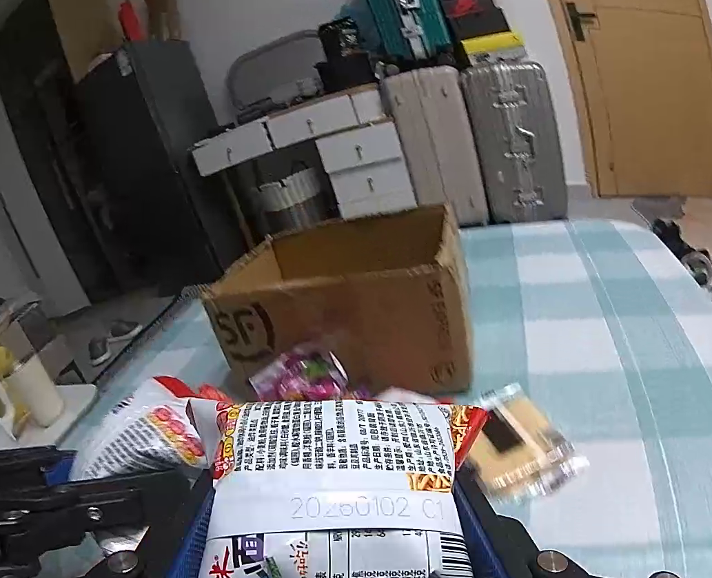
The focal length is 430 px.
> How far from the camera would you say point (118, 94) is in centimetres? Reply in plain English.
It's 174cm away.
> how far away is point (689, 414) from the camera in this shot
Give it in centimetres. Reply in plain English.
21cm.
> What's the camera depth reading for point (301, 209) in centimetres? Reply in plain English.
Its depth is about 196cm.
